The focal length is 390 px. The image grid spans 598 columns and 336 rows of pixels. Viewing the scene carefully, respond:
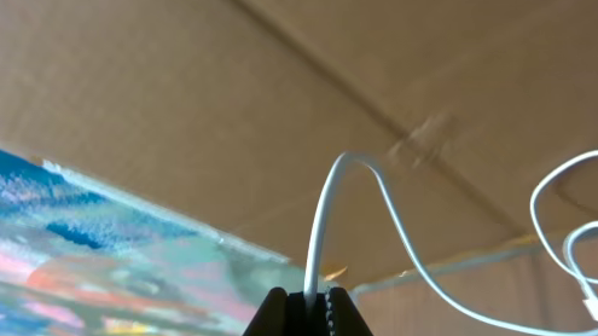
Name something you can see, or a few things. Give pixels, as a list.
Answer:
- white cable [346, 157]

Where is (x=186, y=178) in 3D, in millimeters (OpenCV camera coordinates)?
(-83, 8, 293)

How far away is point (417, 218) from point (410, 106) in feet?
0.43

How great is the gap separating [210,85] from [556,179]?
0.749 feet

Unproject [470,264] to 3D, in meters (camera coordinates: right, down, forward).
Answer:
(0.162, 0.091, 0.364)

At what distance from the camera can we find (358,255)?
1.270 feet

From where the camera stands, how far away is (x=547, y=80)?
7.49 inches

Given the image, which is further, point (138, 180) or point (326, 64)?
point (138, 180)

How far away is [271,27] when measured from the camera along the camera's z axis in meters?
0.18

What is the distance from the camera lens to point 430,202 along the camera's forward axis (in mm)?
295

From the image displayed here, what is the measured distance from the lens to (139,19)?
0.18 meters

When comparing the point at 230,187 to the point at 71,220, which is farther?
the point at 71,220

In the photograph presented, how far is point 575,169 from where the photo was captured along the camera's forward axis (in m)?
0.24

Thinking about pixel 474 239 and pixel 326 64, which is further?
pixel 474 239

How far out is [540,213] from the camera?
0.958ft

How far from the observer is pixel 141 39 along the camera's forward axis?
194 millimetres

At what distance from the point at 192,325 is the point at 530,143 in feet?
2.23

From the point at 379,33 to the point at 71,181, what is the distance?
26.8 centimetres
